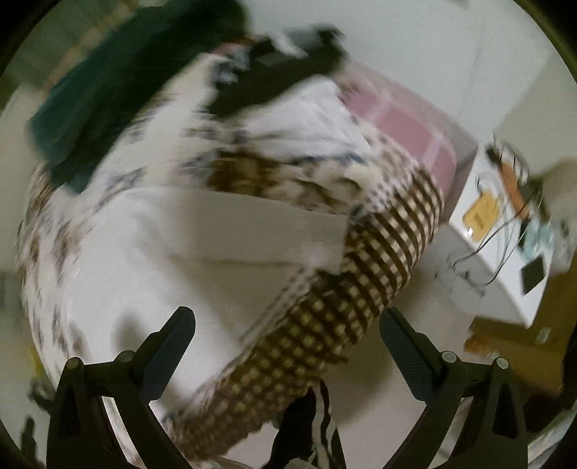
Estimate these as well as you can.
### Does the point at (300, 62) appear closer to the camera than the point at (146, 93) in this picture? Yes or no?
yes

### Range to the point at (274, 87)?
33 centimetres

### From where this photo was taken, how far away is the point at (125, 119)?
39 centimetres

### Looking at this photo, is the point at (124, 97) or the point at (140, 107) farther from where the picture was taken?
the point at (140, 107)

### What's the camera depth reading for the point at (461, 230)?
43 centimetres

